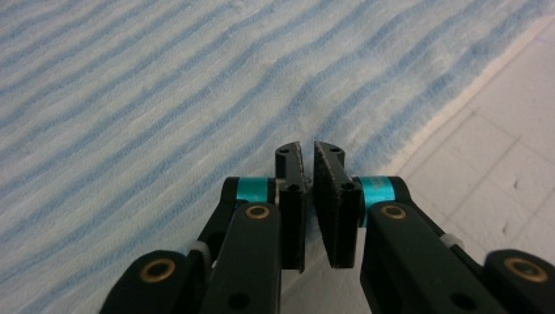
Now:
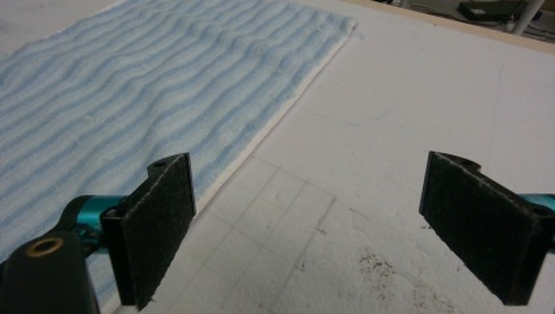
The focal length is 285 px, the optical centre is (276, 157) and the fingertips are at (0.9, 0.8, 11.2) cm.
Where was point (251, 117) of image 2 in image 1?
[480, 35]
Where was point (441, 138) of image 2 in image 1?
out of view
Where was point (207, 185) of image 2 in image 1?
[415, 127]
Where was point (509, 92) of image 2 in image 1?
out of view
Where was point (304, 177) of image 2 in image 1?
out of view
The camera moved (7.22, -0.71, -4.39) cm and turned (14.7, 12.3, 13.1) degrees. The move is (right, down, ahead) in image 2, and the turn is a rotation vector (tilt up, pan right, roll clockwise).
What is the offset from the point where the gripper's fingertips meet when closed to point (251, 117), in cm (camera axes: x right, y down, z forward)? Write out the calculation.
In image 1: (480, 35)
Lens distortion: small
With the camera's turn undone = (480, 35) rotated by (-14.7, -12.3, -13.1) degrees = (369, 94)
Parallax in x = 369 - 251 = 118 px
Pixels from centre = 369 - 276 = 93 px
Depth = (focal length × move right - pixels from centre × move ahead) / parallax = (285 × 7.22 - 93 × (-4.39)) / 118 = (2057.7 - (-408.27)) / 118 = 2465.97 / 118 = 20.9 cm
Right of the camera = (x - centre x) × depth / focal length = (251 - 276) × 20.9 / 285 = -1.8 cm
Down from the camera = (y - centre y) × depth / focal length = (117 - 157) × 20.9 / 285 = -2.9 cm
Offset = (right, down, depth) - fingertips = (-1.8, -2.9, 20.9) - (0.9, 0.8, 11.2) = (-2.7, -3.7, 9.7) cm
Would the fingertips close on that exact spot? no
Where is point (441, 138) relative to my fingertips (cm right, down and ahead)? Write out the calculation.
In image 1: out of view, so can't triangulate
Estimated depth ≈ 20.1 cm
Right of the camera ≈ 11.8 cm
Down from the camera ≈ -1.4 cm
Offset = (right, down, depth) - fingertips = (11.8, -1.4, 20.1) - (0.9, 0.8, 11.2) = (10.9, -2.2, 8.9) cm
Would the fingertips close on that exact spot? no
